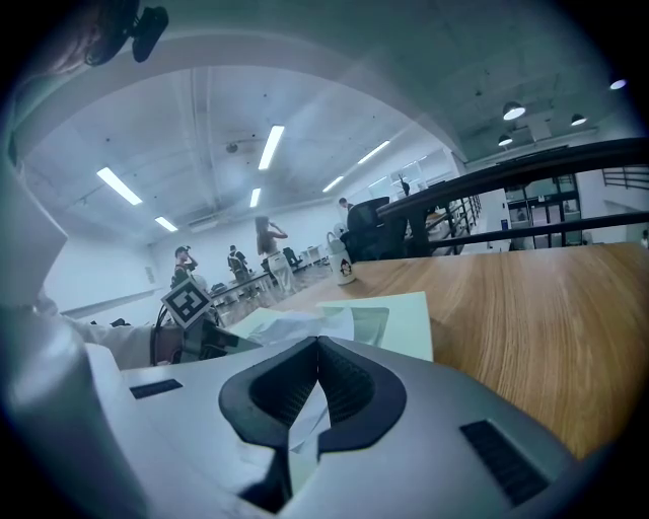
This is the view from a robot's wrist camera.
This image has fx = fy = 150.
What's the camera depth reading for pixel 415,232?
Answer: about 666 millimetres
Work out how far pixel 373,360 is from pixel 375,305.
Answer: about 214 millimetres
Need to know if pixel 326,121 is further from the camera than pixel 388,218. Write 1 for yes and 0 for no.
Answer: 1
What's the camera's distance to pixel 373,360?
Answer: about 72 millimetres
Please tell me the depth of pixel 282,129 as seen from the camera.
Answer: about 1906 millimetres
